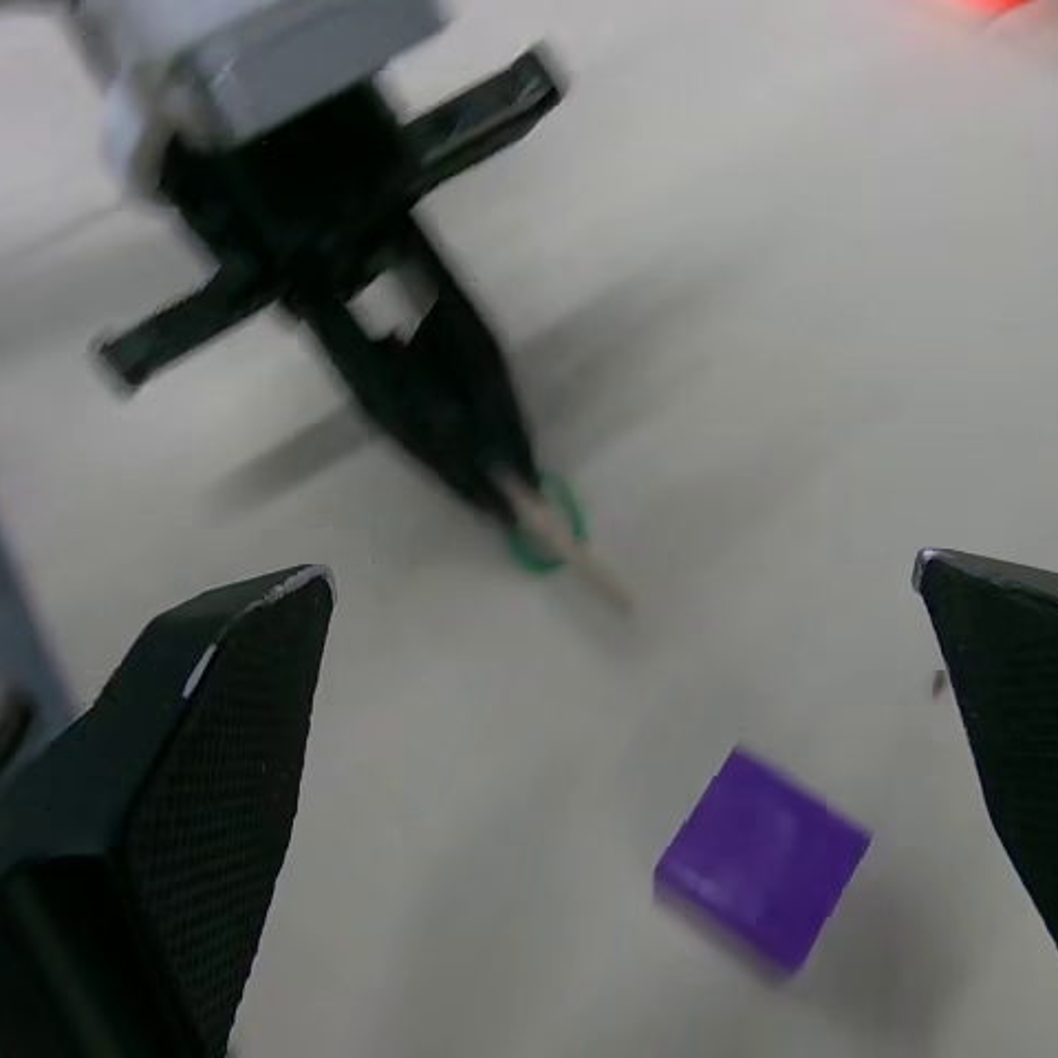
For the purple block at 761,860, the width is 2.8 centimetres.
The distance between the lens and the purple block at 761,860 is 15.1 centimetres.
